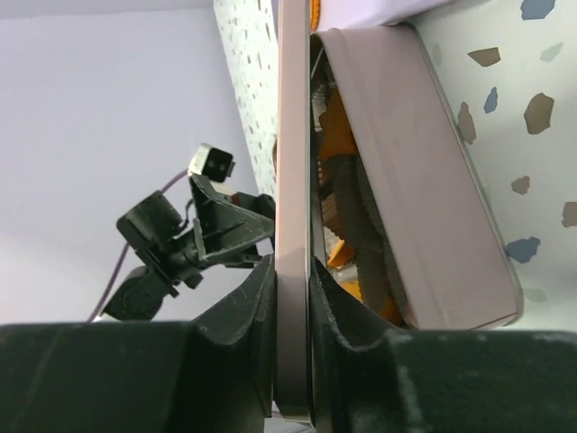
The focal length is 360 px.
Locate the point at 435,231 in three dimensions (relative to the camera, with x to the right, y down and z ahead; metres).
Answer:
(0.066, 0.004, 0.169)

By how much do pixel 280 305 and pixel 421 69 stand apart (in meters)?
0.149

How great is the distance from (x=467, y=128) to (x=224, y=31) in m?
0.702

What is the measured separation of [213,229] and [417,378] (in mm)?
356

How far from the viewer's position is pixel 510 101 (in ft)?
0.496

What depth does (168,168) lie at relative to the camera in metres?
0.801

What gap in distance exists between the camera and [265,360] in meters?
0.080

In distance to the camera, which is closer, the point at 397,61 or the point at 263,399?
the point at 263,399

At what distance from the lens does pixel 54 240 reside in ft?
2.389

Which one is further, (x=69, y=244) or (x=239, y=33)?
(x=69, y=244)

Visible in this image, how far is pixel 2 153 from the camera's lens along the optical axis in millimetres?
717

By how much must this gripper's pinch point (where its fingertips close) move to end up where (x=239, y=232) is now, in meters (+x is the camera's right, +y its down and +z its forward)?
(-0.056, -0.008, 0.211)

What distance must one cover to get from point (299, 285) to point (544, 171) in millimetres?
112

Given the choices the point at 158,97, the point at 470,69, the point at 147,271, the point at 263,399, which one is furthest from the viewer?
the point at 158,97

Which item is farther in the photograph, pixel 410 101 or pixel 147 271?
pixel 147 271

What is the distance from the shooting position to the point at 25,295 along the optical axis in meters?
0.707

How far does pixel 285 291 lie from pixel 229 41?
0.723 metres

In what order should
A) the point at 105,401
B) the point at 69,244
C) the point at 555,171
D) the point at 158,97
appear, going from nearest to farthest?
the point at 105,401 → the point at 555,171 → the point at 69,244 → the point at 158,97

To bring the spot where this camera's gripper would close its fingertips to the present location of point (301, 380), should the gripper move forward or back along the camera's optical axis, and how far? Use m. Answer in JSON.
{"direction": "back", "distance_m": 0.043}

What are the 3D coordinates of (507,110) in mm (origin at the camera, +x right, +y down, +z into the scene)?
(93, -49, 154)

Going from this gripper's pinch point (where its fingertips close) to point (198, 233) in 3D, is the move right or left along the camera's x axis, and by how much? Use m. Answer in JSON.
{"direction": "left", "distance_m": 0.100}

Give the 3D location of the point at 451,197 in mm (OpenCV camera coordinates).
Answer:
(77, -12, 175)

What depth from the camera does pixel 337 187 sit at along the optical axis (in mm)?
225

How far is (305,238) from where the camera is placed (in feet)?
0.394

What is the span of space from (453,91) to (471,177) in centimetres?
4.5

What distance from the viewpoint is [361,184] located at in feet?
0.736

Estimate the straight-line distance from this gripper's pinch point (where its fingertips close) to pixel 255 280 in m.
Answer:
0.040
